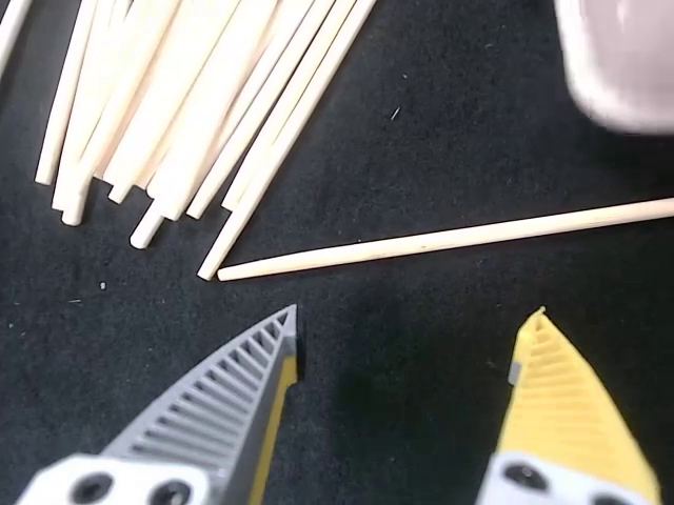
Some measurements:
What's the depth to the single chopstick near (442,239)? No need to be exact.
About 0.15 m.
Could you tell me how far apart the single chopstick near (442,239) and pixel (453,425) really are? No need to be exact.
Straight line: 0.06 m.
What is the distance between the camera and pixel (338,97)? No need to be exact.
It's about 0.17 m away.
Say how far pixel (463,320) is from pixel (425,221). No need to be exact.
I'd say 0.03 m.
